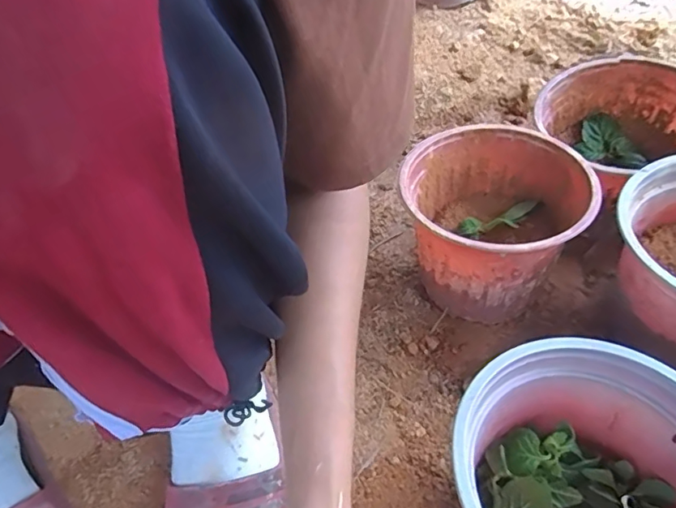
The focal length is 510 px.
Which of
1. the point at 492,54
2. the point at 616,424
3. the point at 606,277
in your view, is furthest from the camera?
the point at 492,54

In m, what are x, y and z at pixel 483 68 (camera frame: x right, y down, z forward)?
(0.248, -0.316, 0.873)

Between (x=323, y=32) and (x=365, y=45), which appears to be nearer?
(x=323, y=32)

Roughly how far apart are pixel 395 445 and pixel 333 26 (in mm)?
375

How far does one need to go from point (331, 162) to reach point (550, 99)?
16.40 inches

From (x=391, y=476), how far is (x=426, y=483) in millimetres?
30

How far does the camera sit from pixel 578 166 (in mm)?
479

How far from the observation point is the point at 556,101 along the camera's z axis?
1.877 feet

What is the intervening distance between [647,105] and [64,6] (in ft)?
2.08

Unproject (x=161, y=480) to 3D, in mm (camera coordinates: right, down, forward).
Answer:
(-154, 198, 446)

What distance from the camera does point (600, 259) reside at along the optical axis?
0.58 m

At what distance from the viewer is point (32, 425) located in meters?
0.48

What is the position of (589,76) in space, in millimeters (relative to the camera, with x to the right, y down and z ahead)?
(283, -199, 576)

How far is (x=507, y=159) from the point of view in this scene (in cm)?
53.0

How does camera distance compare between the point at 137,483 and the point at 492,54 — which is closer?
the point at 137,483

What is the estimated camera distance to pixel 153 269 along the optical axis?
0.478ft

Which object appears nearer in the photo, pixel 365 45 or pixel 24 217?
pixel 24 217

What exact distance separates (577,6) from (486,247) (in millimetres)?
945

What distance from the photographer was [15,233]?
0.12 metres

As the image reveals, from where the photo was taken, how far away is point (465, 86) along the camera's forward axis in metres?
0.83

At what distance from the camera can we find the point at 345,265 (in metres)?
0.32

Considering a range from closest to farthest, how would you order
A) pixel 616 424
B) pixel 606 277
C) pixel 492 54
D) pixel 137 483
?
pixel 616 424 → pixel 137 483 → pixel 606 277 → pixel 492 54

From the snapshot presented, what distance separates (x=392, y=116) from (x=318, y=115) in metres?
0.06
